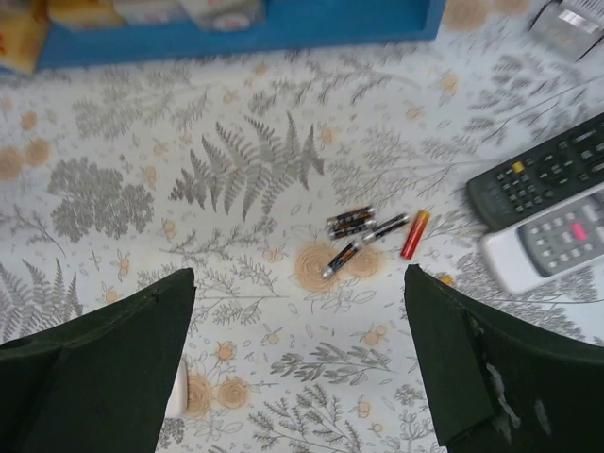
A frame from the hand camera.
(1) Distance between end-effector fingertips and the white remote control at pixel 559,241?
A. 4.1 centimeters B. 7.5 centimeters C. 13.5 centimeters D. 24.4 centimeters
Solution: D
